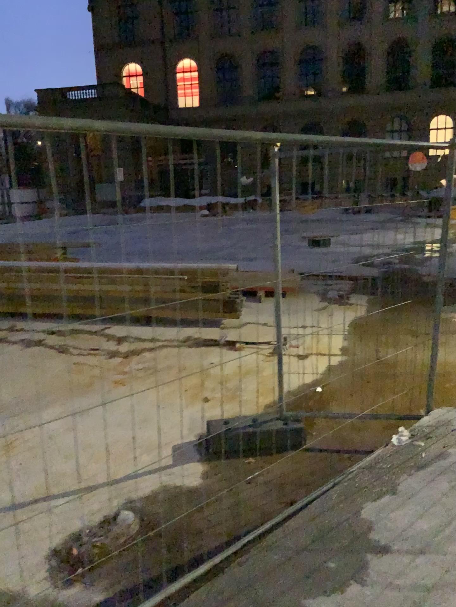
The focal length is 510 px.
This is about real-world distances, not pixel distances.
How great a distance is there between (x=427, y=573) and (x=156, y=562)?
1199mm

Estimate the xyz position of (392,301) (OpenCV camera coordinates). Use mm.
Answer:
(974, 26, 2984)

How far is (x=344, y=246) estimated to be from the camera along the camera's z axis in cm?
255

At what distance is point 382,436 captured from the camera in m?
3.26

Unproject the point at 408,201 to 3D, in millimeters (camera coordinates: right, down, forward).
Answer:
(1037, -545, 2887)

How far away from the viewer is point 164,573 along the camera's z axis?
90.6 inches

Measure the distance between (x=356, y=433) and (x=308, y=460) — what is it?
42 centimetres

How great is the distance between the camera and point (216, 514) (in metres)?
2.61

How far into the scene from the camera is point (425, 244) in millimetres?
2971

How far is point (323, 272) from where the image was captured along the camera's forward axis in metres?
2.51

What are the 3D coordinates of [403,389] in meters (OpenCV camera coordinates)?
(1.14, 0.59, 3.26)

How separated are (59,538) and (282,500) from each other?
118 centimetres

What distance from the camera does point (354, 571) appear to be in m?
2.04

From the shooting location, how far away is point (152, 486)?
10.0 ft

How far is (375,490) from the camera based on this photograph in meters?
2.55
